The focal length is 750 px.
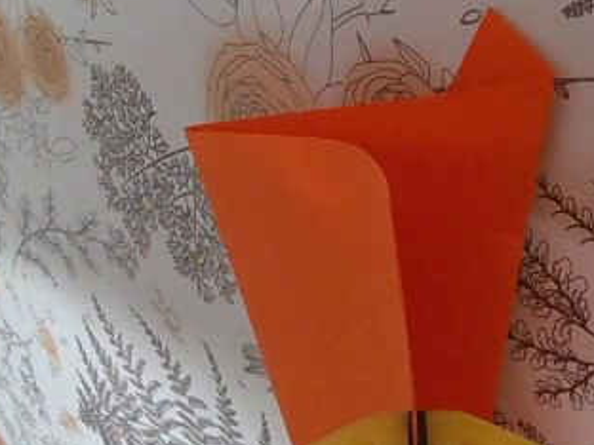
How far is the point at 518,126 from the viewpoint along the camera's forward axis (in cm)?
10.6

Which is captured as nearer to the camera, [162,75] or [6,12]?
[162,75]

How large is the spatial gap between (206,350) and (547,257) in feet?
0.432

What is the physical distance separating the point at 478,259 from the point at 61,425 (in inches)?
11.99

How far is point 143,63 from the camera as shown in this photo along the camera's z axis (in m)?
0.196

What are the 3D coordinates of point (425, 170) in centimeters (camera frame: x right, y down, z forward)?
(1.9, -0.8, 10.5)

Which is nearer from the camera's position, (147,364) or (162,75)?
(162,75)

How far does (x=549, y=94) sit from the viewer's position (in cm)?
10.6

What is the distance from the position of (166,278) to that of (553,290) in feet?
0.449

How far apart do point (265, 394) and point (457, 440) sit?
132 millimetres

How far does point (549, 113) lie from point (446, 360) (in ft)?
0.144

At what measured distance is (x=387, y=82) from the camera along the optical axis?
132mm

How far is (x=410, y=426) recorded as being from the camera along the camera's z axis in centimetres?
8.6

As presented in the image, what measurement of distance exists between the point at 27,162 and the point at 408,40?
199 mm

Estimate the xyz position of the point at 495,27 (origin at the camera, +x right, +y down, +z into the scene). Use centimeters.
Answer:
(3.1, -3.0, 11.0)

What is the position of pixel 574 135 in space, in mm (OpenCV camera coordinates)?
(42, -13, 107)

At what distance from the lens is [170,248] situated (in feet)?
0.727

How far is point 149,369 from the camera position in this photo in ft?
0.873

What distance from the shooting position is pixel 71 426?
36.3 cm

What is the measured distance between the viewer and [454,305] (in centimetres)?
11.7
